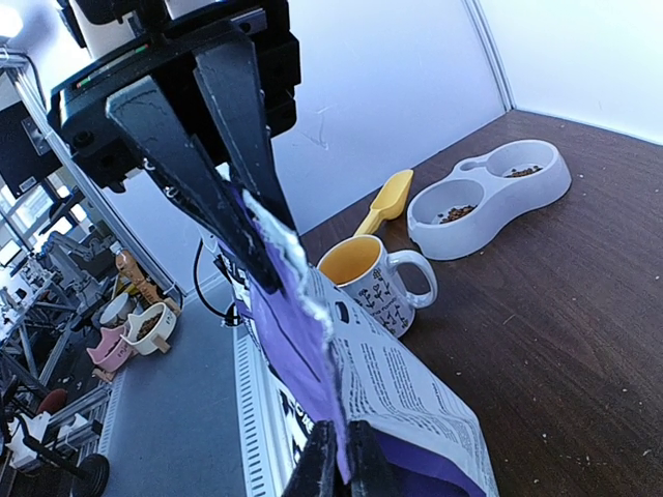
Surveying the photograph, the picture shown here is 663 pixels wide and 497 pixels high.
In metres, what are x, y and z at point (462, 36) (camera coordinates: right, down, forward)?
(0.320, -0.532, 0.746)

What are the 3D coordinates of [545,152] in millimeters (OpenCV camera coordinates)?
(357, -160, 514)

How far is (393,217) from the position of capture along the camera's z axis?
65.0cm

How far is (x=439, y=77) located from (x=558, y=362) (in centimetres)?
72.1

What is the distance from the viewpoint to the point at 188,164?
0.312 feet

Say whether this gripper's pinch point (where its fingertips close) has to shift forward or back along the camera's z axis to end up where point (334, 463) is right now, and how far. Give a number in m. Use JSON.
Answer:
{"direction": "back", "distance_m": 0.020}

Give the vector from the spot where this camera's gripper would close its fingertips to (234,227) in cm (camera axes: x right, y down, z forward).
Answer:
(-3.1, -6.0, 0.5)

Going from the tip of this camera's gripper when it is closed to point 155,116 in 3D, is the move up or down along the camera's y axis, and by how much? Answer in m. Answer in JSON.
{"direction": "up", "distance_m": 0.094}

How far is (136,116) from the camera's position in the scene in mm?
92

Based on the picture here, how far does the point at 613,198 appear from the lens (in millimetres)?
413

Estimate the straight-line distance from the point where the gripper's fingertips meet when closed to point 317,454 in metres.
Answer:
0.02

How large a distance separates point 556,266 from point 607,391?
185 millimetres

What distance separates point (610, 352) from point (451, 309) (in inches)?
8.21

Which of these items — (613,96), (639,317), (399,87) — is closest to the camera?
(639,317)

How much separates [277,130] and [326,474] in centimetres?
14.5

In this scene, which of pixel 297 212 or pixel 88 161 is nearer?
pixel 88 161

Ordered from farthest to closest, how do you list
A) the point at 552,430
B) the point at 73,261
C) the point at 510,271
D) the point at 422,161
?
1. the point at 73,261
2. the point at 422,161
3. the point at 510,271
4. the point at 552,430

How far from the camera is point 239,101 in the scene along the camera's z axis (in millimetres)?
100

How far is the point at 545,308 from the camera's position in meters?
0.35

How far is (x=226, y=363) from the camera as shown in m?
0.55

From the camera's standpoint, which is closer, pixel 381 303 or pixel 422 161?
pixel 381 303

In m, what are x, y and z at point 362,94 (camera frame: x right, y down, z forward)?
(0.058, -0.345, 0.752)

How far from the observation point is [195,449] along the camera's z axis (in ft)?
1.39

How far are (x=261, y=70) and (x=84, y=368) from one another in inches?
147.31

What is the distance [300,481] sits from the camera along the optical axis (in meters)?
0.06

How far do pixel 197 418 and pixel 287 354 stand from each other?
0.48 metres
